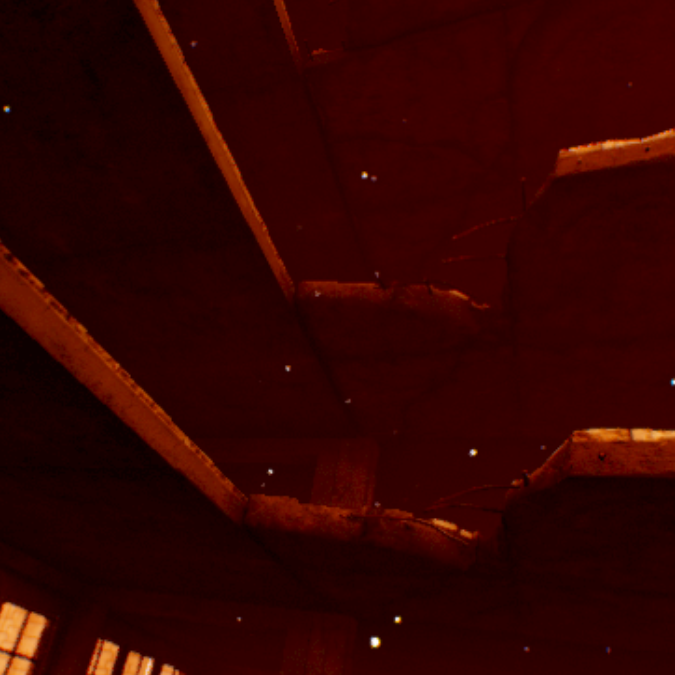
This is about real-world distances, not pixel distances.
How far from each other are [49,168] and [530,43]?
5930 millimetres

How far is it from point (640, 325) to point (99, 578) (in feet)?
28.9

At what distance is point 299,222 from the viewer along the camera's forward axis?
10.7m

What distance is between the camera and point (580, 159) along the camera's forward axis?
6.04 meters

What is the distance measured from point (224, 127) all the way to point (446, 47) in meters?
3.29

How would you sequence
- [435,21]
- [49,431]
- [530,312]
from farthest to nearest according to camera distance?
[435,21]
[530,312]
[49,431]

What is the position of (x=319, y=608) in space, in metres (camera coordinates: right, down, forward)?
(-0.28, 4.05, 8.43)

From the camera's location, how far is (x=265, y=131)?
9.41m

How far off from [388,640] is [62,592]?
5699mm

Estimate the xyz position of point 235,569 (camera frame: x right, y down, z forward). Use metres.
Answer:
(-1.35, 3.06, 7.39)

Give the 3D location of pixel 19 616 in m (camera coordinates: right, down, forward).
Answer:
(-29.37, 25.67, 48.84)

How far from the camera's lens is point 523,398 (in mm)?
8821

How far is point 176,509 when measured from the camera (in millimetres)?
5836

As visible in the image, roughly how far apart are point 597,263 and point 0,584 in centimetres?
921

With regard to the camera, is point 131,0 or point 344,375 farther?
point 344,375

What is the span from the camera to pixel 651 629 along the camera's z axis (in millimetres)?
6682

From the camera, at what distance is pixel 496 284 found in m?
11.4

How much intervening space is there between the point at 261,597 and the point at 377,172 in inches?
265

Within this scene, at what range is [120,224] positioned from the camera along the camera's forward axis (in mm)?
6998

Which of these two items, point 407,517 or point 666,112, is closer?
point 407,517

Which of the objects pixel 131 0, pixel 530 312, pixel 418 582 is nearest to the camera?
pixel 131 0

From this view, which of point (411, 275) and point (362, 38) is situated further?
point (411, 275)

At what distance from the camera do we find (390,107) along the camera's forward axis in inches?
350
